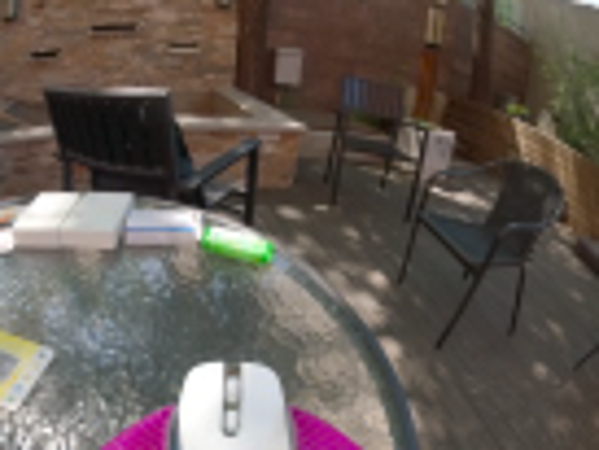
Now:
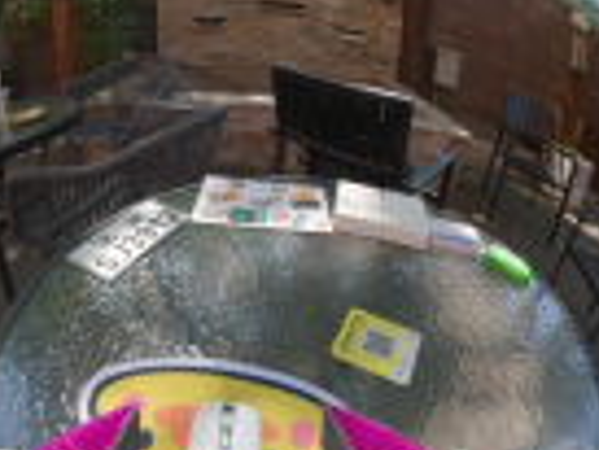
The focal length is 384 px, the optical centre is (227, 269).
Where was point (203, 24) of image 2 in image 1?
[39, 58]
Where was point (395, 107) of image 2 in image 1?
[151, 105]
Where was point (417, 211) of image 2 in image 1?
[116, 209]
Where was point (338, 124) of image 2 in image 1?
[106, 135]
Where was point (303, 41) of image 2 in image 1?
[137, 61]
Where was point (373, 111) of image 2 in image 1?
[133, 115]
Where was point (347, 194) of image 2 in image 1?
[40, 205]
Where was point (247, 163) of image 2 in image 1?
hidden
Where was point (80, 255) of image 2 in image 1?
out of view
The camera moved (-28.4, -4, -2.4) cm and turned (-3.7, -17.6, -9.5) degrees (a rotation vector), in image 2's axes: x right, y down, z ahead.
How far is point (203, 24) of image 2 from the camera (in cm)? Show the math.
Same point in image 1: (39, 58)
Lens distortion: too large to triangulate
Depth by eye ≈ 340.8 cm
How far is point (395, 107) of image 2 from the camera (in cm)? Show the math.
Same point in image 1: (151, 105)
Lens distortion: too large to triangulate
Depth by eye ≈ 85.5 cm
